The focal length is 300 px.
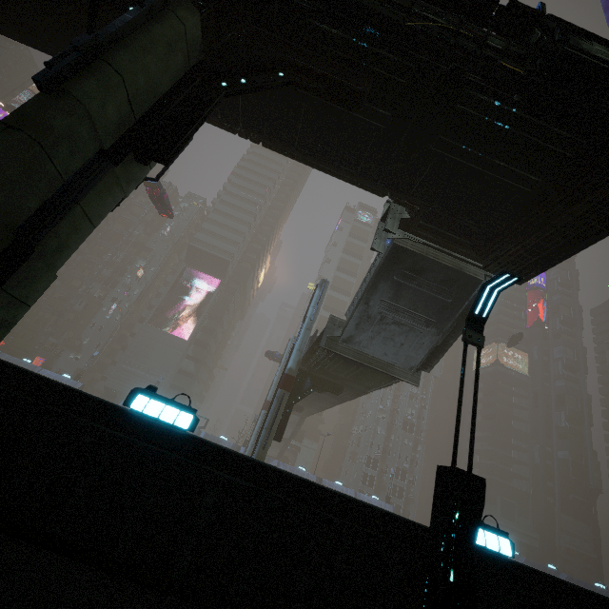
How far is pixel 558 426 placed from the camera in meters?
66.1

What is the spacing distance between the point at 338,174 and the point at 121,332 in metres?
66.0

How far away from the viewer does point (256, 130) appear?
33.6 feet

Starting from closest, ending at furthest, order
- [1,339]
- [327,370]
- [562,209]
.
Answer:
[1,339]
[562,209]
[327,370]

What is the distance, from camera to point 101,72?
4754 millimetres

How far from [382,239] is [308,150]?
15.2 ft

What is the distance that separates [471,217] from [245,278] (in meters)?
61.7

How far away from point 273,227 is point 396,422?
53263 millimetres

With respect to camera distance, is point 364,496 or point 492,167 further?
point 364,496

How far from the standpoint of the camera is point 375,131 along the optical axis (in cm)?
894

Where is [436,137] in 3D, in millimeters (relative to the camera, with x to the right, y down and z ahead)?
(3686, -4670, 8516)

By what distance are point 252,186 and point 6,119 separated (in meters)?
73.6

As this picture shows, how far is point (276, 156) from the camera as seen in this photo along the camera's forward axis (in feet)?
256

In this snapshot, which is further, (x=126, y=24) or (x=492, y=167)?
(x=492, y=167)

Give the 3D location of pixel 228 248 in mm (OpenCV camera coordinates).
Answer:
(-15962, -11746, 64250)

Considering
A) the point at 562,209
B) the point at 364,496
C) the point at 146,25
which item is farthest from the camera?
the point at 364,496

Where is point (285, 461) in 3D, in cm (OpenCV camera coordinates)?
(-368, 3107, 6044)

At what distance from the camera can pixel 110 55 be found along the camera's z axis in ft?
16.1

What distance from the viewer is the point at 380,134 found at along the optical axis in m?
8.96

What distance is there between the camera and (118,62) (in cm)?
495

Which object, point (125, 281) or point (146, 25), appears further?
point (125, 281)

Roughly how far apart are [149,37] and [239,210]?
220 ft

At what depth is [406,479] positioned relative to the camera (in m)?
58.3
